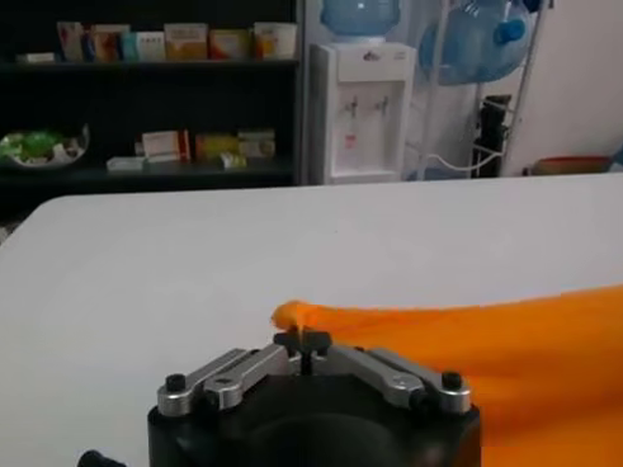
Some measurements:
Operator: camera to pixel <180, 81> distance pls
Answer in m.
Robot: About 1.59 m
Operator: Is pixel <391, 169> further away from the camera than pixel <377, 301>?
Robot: Yes
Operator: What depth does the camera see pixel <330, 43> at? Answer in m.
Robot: About 1.40 m
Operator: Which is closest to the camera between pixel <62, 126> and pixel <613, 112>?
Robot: Pixel <62, 126>
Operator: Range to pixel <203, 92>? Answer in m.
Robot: About 1.63 m
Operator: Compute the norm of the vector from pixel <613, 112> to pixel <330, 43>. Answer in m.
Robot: About 1.50 m
